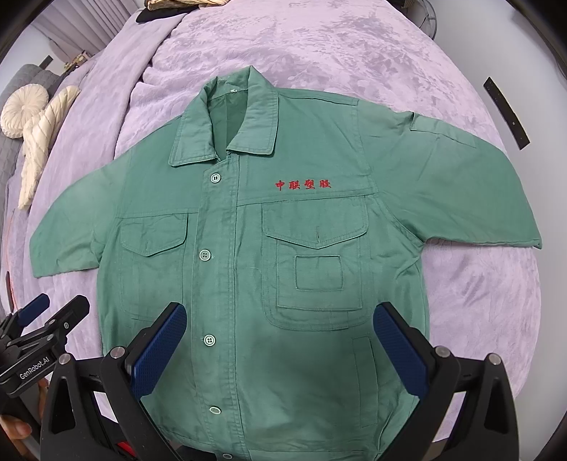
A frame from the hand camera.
more distant: point (351, 328) or point (294, 125)	point (294, 125)
point (184, 393) ↔ point (241, 76) distance	19.7 in
camera depth of point (214, 156)	12.4 in
point (184, 393) distance from lens	8.8 in
point (239, 229) depth	11.3 in
